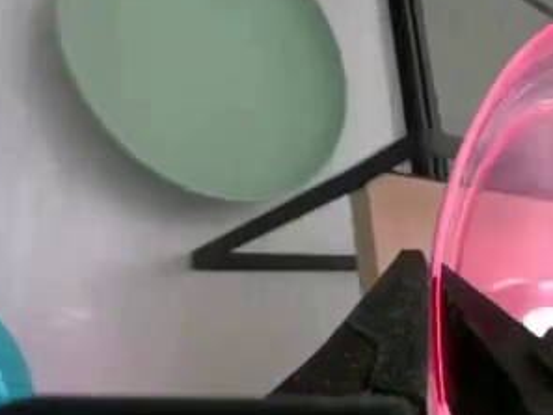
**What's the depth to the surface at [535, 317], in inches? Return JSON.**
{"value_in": 4.9}

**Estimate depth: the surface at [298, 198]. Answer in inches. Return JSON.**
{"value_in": 10.8}

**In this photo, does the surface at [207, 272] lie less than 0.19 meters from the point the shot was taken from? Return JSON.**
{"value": false}

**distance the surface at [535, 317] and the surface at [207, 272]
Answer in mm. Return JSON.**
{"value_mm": 256}

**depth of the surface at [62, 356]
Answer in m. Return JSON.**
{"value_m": 0.307}

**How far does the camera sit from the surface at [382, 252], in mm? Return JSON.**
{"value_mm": 239}

